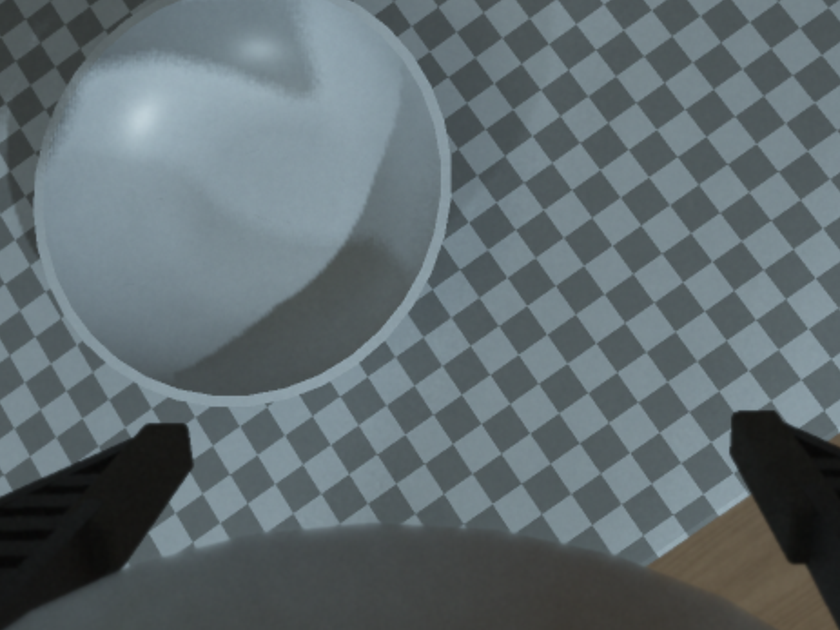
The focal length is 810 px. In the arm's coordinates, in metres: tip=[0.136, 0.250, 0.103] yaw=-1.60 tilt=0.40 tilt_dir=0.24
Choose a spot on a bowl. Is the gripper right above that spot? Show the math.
Bowl: pixel (242, 191)
Spot straight below the gripper: (532, 391)
Gap right in the image: about -0.091 m
Gap up in the image: about 0.064 m
Image right, in the arm's axes = (cos(yaw), sin(yaw)) = (cos(-1.60), sin(-1.60)) = (-0.029, -1.000)
Image up, in the arm's axes = (-sin(yaw), cos(yaw)) = (1.000, -0.029)
Move = gap right * image right + gap up * image up = -0.091 * (-0.029, -1.000) + 0.064 * (1.000, -0.029) = (0.067, 0.089) m
Goal = tip + move = (0.136, 0.250) + (0.067, 0.089) = (0.203, 0.339) m
Length of the move = sqrt(0.067^2 + 0.089^2) = 0.111 m
Lined up (within 0.02 m)? 0.111 >= 0.02, so no
